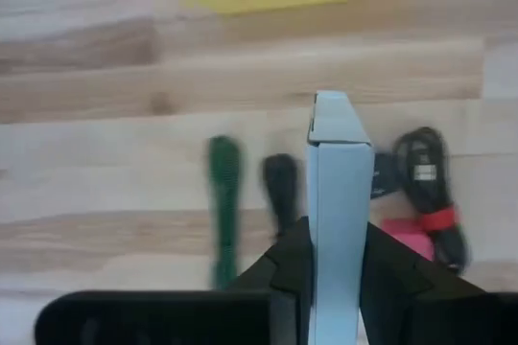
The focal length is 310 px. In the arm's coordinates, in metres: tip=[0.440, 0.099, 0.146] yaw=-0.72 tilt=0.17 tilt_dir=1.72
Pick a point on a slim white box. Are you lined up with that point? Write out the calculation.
Slim white box: at (335, 202)
Going straight down, the gripper lands at: (333, 227)
Offset right in the picture ≈ 0.001 m
Offset up in the picture ≈ 0.019 m
Picture right, in the arm's axes = (cos(yaw), sin(yaw)) = (cos(-0.72), sin(-0.72)) = (0.752, -0.659)
Picture up, in the arm's axes = (-sin(yaw), cos(yaw)) = (0.659, 0.752)
Move = offset right × picture right + offset up × picture up = 0.001 × (0.752, -0.659) + 0.019 × (0.659, 0.752) = (0.013, 0.014) m
New position = tip + move = (0.440, 0.099) + (0.013, 0.014) = (0.453, 0.113) m
Length of the move = √(0.013² + 0.014²) = 0.019 m
Lined up (within 0.02 m)? 0.019 < 0.02, so yes
